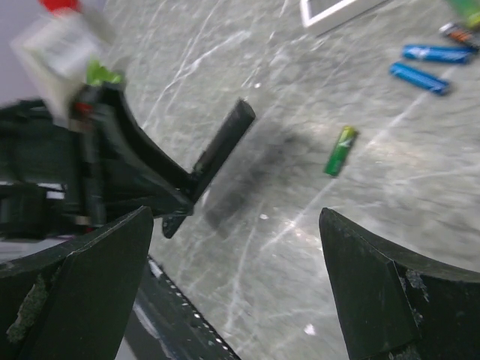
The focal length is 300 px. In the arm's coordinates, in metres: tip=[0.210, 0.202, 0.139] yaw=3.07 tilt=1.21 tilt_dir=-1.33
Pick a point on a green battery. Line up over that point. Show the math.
Green battery: at (339, 150)
Going straight down, the gripper lands at: (338, 226)
Error right in the image ≈ 0.010 m
Error up in the image ≈ 0.062 m
Image right, in the arm's axes = (cos(yaw), sin(yaw)) = (cos(3.07), sin(3.07)) = (-0.997, 0.072)
Image up, in the arm's axes = (-sin(yaw), cos(yaw)) = (-0.072, -0.997)
Move = error right × image right + error up × image up = 0.010 × (-0.997, 0.072) + 0.062 × (-0.072, -0.997) = (-0.014, -0.061) m
Goal = tip + move = (0.210, 0.202) + (-0.014, -0.061) = (0.196, 0.141) m
Distance to move = √((-0.014)² + (-0.061)²) = 0.063 m
Lined up before the move (within 0.02 m)? 0.063 ≥ 0.02, so no
